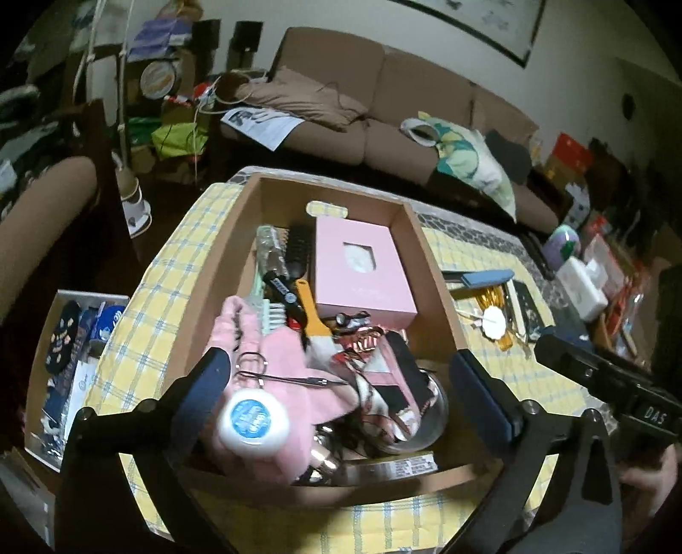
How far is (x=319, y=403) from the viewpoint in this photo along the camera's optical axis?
0.165 meters

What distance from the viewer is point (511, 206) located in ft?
3.190

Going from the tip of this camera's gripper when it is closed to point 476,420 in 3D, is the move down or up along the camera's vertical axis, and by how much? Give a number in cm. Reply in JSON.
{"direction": "down", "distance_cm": 1.8}

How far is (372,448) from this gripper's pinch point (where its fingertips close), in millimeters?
111

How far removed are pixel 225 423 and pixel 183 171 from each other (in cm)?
130.3

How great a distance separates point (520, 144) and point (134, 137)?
2.326 m

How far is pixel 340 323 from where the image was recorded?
0.722ft

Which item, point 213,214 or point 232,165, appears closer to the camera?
point 213,214

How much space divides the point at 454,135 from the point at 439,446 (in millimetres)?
1258

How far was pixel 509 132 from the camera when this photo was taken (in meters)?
1.246

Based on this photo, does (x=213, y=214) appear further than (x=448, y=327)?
Yes

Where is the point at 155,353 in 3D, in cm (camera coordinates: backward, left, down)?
(-21.6, 19.1, 8.2)

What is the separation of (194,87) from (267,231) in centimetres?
156.3

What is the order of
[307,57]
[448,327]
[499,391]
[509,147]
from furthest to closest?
[509,147]
[307,57]
[448,327]
[499,391]

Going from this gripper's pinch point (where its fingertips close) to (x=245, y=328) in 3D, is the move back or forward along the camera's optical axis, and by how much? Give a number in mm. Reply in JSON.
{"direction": "forward", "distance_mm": 79}

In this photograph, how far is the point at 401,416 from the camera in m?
0.155

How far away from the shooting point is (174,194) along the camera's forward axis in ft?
3.395

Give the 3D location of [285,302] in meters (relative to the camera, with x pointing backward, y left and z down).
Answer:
(-0.263, 0.054, 0.028)

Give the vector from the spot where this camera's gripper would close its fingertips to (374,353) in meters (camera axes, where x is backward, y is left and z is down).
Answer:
(-0.059, -0.026, 0.024)

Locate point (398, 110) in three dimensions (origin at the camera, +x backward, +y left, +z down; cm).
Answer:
(-128.1, -34.6, -95.3)

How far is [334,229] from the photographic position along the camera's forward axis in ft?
1.183

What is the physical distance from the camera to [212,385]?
0.289ft

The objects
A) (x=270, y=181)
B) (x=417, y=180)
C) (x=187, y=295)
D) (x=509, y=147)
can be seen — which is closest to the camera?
(x=187, y=295)

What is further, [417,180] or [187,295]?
[417,180]

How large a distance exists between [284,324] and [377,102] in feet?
4.792

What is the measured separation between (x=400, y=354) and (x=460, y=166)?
3.197ft

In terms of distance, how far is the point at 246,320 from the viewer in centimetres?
21.5
